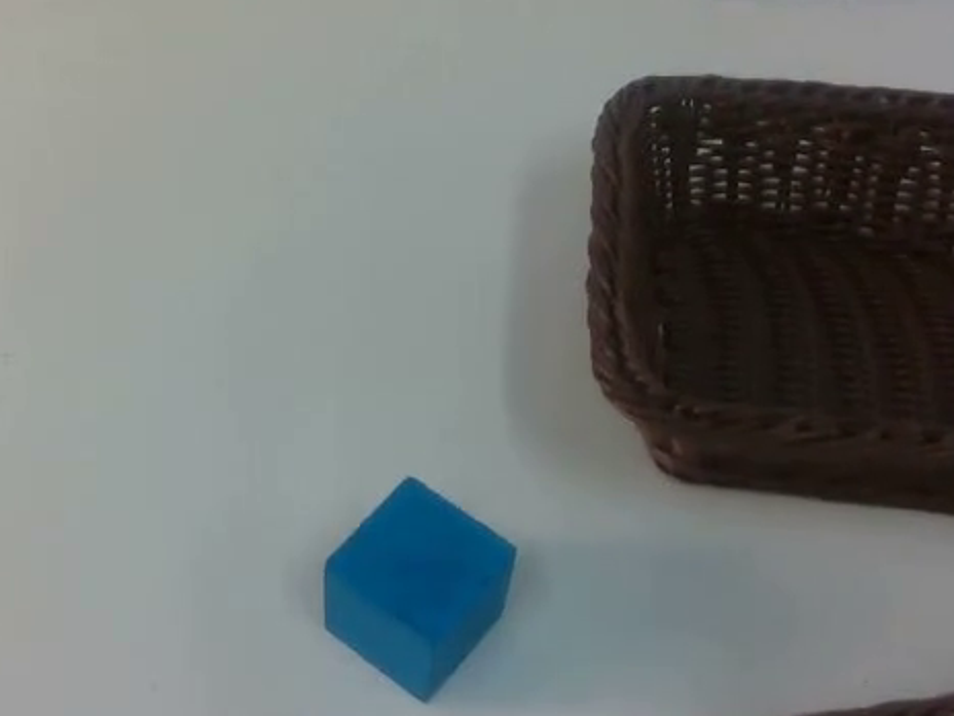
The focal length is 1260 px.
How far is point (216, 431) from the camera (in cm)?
52.8
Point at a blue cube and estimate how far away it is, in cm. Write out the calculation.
Location: (422, 587)
Edge pixels: (361, 655), (470, 515)
Size in pixels = sqrt((470 - 361)**2 + (655 - 515)**2) = 177 px
Physical size ~ 6.6 cm
Depth = focal length * physical size / size in pixels = 1260 * 6.6 / 177 = 47.0 cm
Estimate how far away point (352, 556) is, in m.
0.438
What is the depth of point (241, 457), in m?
0.521
